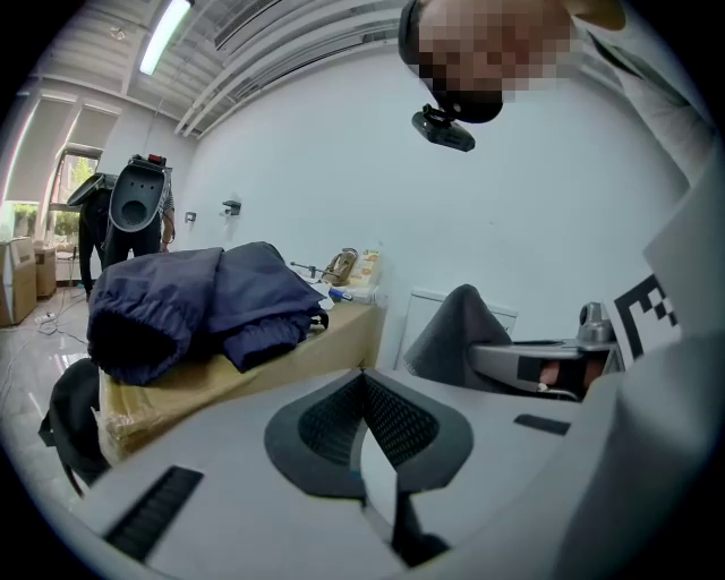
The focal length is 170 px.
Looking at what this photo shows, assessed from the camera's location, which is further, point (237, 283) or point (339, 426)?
point (237, 283)

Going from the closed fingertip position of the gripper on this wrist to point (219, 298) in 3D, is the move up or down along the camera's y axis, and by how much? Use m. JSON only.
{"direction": "up", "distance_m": 0.042}

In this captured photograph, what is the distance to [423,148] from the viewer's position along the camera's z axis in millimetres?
666

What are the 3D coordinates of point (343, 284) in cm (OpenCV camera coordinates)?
(-6.3, -1.1, 57.1)

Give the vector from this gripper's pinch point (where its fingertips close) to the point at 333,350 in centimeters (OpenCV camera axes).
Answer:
(-6.0, 5.9, 18.5)

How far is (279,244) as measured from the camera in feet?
3.256

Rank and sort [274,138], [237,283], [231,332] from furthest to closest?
1. [274,138]
2. [237,283]
3. [231,332]

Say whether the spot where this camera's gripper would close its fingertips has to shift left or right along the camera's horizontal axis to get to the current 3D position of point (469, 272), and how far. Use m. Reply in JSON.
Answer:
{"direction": "right", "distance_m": 0.442}

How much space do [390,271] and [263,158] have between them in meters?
1.335

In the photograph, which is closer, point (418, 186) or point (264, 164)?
point (418, 186)

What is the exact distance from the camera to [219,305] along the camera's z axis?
14.7cm

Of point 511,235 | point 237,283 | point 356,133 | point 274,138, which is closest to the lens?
point 237,283

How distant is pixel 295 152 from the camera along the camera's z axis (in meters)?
0.926

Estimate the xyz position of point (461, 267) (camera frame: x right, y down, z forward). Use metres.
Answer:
(0.418, -0.086, 0.662)

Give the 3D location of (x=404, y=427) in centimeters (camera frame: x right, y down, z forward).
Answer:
(2.0, 6.7, 6.7)

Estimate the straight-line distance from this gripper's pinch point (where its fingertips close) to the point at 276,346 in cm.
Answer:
9.5

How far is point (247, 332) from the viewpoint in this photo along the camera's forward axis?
14.1cm

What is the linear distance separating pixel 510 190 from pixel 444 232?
376mm

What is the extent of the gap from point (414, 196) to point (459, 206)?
20.6 centimetres

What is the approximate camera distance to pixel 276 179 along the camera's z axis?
98.5 centimetres

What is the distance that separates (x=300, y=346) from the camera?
20.0 cm

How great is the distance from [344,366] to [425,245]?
23.07 inches

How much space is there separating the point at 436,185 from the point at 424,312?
0.575m

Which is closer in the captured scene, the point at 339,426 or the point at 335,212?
the point at 339,426

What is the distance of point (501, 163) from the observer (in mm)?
549

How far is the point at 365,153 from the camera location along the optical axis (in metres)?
0.766

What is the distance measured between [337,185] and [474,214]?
691mm
